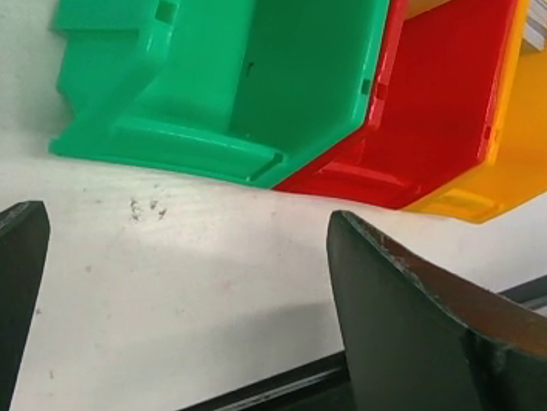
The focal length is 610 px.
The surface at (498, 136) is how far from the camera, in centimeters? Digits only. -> 36.9
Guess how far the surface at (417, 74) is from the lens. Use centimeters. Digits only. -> 38.7
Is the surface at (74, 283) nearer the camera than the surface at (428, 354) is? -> no
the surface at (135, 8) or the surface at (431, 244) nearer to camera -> surface at (135, 8)
